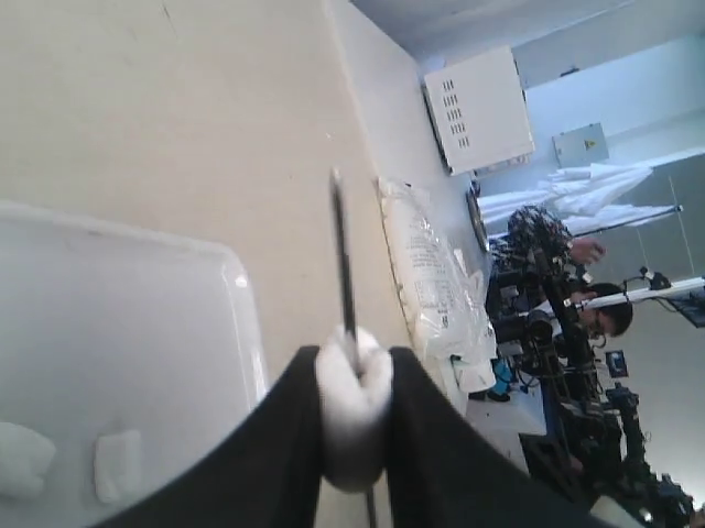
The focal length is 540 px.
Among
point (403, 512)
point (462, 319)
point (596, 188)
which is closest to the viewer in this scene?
point (403, 512)

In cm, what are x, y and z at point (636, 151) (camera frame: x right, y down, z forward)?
(251.0, -77.7, 483.0)

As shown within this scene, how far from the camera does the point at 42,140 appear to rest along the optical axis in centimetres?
26.8

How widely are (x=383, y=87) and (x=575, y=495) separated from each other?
130.2cm

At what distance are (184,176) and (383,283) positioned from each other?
404 mm

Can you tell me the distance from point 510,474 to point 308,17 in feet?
2.47

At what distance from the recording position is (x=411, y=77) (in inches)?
56.86

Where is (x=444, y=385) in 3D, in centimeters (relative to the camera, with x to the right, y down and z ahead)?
(15.1, 23.7, 88.1)

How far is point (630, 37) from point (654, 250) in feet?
6.11

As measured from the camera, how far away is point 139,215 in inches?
12.58

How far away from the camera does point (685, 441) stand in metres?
3.88

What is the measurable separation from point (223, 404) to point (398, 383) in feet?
0.86

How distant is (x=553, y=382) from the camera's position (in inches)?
57.80

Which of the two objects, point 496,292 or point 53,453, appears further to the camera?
point 496,292

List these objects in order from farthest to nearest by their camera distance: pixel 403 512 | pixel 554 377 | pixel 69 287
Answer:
pixel 554 377
pixel 69 287
pixel 403 512

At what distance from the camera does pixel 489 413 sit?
5.405ft

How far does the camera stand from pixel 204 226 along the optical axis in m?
0.38

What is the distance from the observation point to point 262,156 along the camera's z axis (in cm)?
49.4

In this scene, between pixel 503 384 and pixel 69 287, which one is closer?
pixel 69 287

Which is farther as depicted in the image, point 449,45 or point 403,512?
point 449,45

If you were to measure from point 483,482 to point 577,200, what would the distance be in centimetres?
377.2

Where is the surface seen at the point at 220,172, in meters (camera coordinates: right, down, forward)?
(-0.100, -0.052, 0.417)

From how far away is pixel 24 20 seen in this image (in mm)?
278
